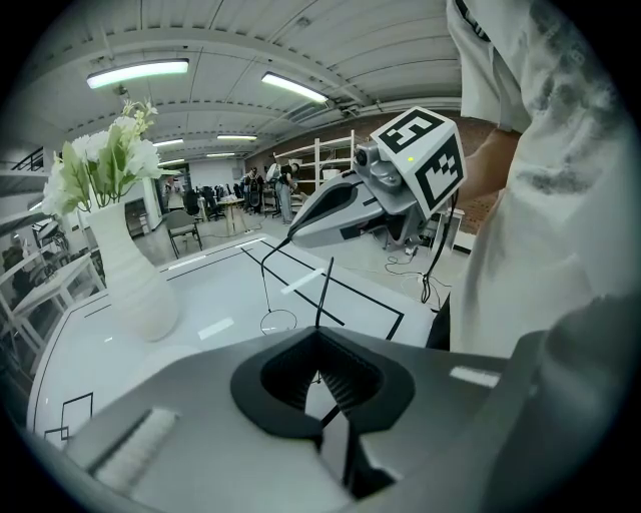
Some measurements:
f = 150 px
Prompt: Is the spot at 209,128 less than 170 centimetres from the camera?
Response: No

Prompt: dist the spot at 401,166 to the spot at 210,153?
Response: About 691 centimetres, straight-line.

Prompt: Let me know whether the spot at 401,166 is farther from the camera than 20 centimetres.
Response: No

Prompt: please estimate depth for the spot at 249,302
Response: That's 25 centimetres.

